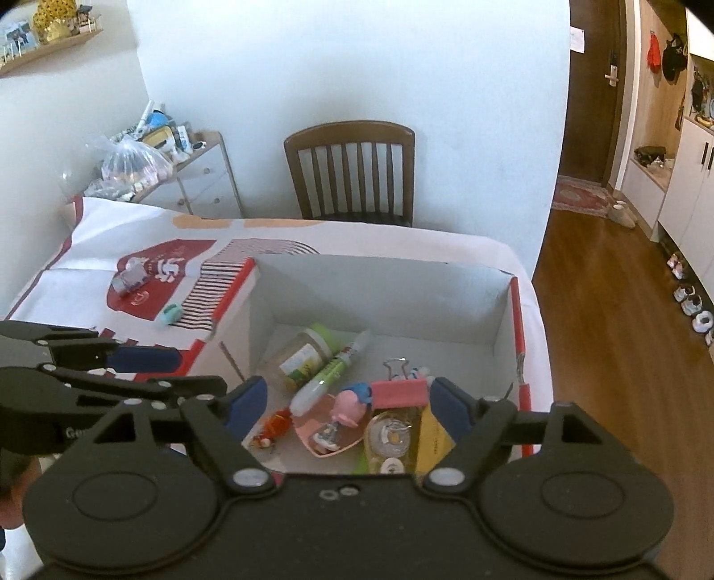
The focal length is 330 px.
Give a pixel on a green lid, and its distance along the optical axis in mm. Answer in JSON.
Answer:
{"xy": [325, 337], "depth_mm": 339}

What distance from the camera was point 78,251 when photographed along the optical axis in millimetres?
683

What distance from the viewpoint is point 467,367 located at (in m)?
0.339

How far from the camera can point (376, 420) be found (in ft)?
0.901

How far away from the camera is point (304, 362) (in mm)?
324

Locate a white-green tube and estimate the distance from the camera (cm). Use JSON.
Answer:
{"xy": [333, 377], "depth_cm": 31.2}

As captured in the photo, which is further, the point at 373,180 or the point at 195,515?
the point at 373,180

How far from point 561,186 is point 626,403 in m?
1.794

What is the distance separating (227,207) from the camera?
126.7cm

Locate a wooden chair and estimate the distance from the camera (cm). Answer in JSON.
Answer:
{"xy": [353, 170], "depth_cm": 113.3}

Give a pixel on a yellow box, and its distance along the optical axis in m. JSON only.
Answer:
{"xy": [433, 435], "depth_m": 0.259}

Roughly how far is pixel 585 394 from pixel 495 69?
1192 mm

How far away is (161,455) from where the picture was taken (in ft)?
0.186

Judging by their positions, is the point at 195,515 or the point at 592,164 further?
the point at 592,164

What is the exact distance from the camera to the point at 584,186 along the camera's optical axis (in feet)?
6.743

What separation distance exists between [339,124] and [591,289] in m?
1.439

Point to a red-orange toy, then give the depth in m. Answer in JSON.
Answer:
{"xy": [272, 428], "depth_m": 0.293}

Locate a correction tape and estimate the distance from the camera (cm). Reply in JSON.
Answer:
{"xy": [391, 440], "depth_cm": 26.4}

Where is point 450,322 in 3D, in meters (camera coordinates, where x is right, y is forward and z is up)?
(0.106, 0.345, -0.019)

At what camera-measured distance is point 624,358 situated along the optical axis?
3.539ft

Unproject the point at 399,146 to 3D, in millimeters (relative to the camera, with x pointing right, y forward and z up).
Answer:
(164, 1020, 533)

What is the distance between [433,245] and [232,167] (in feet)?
3.547
